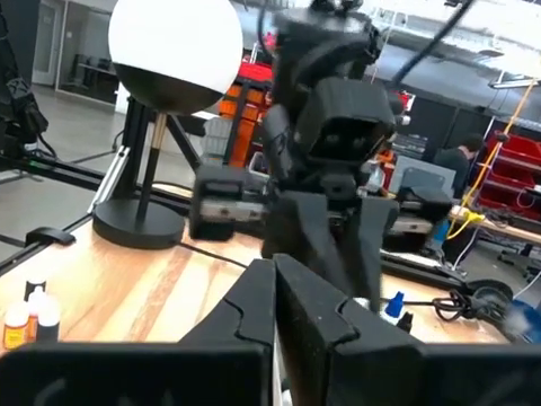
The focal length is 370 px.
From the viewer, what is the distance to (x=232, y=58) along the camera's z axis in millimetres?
542

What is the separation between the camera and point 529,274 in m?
3.642

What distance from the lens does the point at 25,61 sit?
250.3 centimetres

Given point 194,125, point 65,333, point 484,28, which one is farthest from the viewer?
point 484,28

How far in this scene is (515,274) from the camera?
358.2 cm

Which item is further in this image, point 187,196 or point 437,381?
point 187,196

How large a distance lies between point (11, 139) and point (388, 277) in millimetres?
792

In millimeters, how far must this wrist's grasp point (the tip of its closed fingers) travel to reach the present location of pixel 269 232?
130

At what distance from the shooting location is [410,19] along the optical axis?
14.284 feet

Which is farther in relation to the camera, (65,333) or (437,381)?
(65,333)

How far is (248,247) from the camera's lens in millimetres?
675

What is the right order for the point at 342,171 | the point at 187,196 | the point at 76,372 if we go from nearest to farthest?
the point at 76,372 → the point at 342,171 → the point at 187,196

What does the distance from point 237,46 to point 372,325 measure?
0.545 metres

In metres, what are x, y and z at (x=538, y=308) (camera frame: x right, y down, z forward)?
(1.846, 0.732, 2.704)

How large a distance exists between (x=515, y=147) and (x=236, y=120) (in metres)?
2.822

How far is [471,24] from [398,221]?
4.787 m

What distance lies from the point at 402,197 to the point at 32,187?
120.37 inches

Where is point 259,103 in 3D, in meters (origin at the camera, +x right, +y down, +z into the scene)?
(-0.075, -0.645, 2.382)

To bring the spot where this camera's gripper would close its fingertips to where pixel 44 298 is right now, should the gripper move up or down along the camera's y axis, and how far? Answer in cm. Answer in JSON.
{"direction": "down", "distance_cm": 6.9}

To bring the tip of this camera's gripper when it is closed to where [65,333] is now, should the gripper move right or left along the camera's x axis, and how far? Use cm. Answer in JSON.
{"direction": "left", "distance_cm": 20.1}

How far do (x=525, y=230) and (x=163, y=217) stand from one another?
240.3 centimetres

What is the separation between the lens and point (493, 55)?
14.063ft

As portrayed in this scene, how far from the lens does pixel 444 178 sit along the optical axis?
7.303 feet

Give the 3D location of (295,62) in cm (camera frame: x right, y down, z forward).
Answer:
(1.7, -10.1, 26.7)

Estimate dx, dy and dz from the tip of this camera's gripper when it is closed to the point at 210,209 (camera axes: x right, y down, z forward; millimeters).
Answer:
(-39, -15, 118)

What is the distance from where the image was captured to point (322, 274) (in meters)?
0.211
